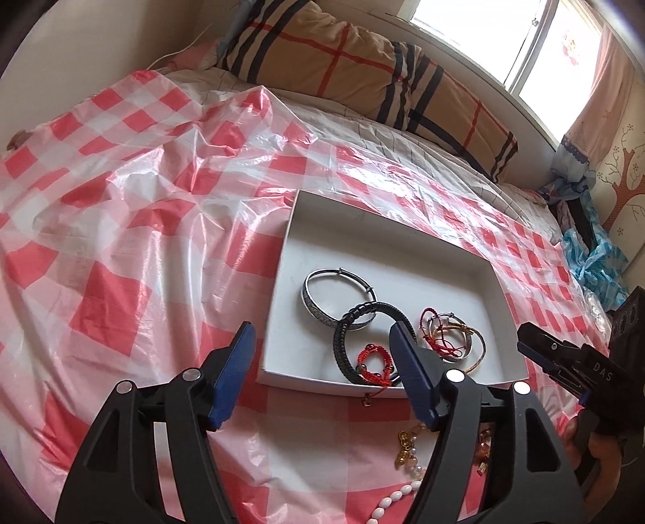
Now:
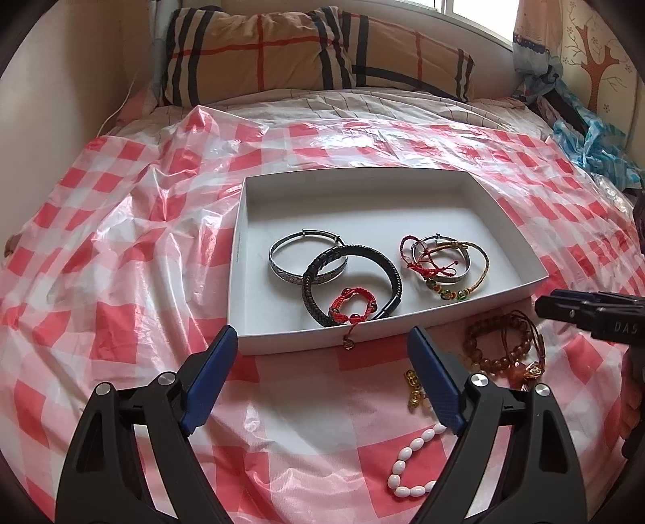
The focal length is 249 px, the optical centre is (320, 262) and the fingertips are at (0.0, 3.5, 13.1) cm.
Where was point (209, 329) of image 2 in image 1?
[223, 342]
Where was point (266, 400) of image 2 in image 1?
[270, 432]
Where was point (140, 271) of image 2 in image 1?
[155, 244]
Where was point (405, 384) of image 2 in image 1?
[397, 443]
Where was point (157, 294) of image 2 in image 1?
[170, 279]
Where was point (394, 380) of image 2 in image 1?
[389, 438]
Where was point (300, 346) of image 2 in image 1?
[316, 390]
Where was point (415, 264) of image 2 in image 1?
[430, 337]
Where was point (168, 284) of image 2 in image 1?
[187, 274]
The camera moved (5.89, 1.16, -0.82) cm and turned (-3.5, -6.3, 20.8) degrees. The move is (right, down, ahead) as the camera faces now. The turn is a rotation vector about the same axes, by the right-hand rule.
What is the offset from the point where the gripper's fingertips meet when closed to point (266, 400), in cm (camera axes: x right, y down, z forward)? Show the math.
In image 1: (270, 432)
Lens distortion: too large to triangulate
Depth by eye ~ 14.4 cm
Right of the camera ~ -3.6 cm
Down from the camera ~ 9.1 cm
From the fingertips = (right, down, depth) - fingertips = (-3.6, 9.1, 14.4) - (0.0, 3.5, 13.1) = (-3.6, 5.6, 1.3) cm
Between the fingers? no
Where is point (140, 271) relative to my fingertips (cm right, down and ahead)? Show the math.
In image 1: (155, 244)
Lens distortion: too large to triangulate
Depth by eye ~ 19.4 cm
Right of the camera ~ -17.4 cm
Down from the camera ~ 0.9 cm
From the fingertips = (right, down, depth) - fingertips = (-17.4, 0.9, 19.4) - (0.0, 3.5, 13.1) = (-17.4, -2.6, 6.3) cm
Between the fingers? no
